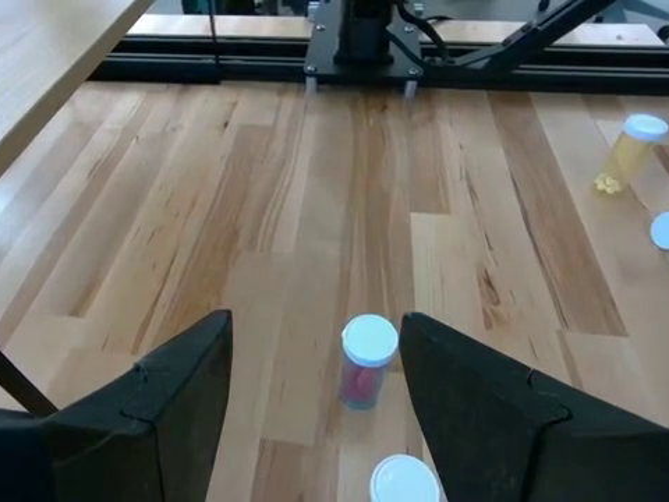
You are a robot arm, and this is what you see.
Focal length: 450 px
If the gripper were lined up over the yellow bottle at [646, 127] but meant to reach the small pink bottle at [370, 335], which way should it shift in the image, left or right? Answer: left
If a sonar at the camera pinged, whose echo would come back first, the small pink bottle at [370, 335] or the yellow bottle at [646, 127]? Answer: the small pink bottle
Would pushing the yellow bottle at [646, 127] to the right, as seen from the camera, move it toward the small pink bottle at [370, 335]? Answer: no
